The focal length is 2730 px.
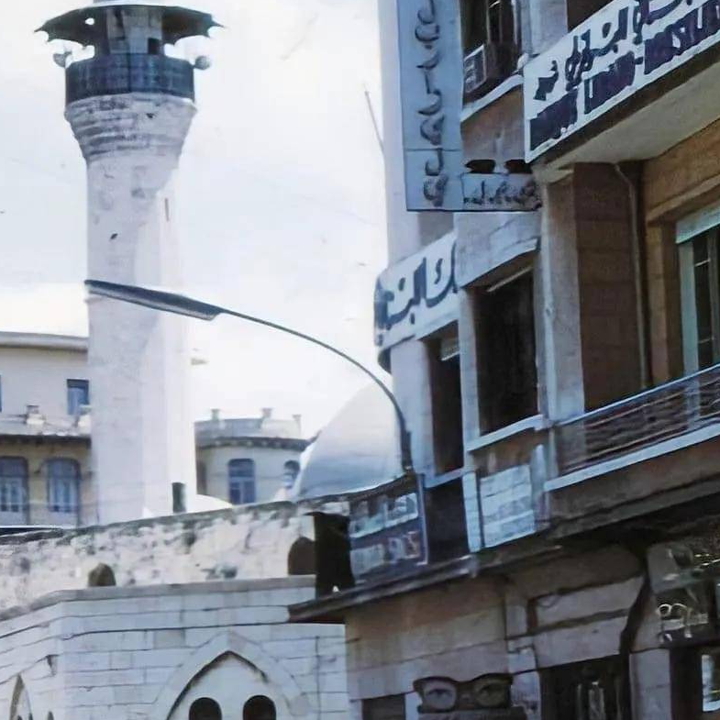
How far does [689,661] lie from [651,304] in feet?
11.0

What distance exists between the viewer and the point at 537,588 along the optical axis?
2785cm

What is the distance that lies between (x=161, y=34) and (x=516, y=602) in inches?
1923

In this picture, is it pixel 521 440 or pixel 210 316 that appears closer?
pixel 521 440

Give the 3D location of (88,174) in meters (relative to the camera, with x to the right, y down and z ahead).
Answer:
(-7.20, -4.91, 72.60)

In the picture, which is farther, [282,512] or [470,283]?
[282,512]

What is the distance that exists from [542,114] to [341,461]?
26.0 meters

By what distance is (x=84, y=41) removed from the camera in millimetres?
75048

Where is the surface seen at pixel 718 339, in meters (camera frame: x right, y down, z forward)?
(3.21, -0.18, 24.74)

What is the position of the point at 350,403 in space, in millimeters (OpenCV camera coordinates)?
(-180, 848, 53903)

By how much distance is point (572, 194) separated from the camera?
25.9 m

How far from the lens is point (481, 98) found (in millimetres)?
28582

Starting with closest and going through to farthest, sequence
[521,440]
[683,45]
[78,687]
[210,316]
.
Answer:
[683,45]
[521,440]
[210,316]
[78,687]

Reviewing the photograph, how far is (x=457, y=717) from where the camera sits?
27958mm

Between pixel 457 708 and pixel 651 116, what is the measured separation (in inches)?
278

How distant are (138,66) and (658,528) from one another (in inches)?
1991

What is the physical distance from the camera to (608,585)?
86.0 ft

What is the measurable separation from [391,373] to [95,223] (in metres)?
39.3

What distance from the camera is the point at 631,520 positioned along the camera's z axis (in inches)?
948

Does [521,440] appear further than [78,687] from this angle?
No

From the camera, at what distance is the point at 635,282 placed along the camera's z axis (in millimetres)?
25893

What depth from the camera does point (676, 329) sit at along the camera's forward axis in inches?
1001

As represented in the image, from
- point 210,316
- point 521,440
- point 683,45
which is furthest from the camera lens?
point 210,316
